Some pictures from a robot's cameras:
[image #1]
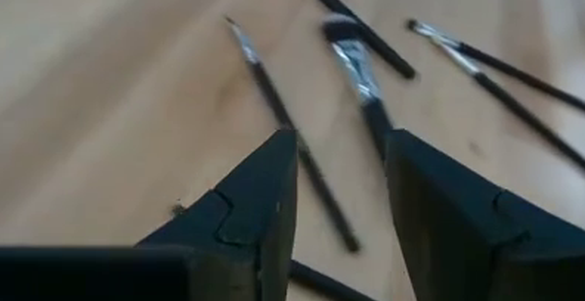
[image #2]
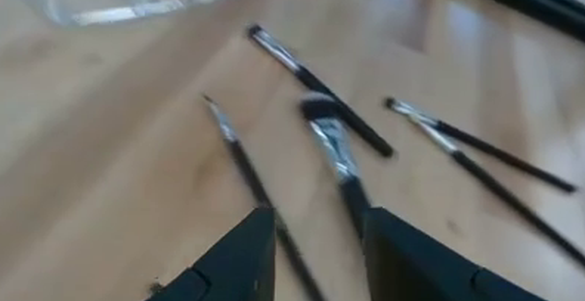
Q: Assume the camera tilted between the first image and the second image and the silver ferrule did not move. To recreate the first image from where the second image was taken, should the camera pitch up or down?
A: down
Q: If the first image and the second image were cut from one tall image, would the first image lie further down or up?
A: down
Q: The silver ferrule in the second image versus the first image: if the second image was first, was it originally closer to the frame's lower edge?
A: yes
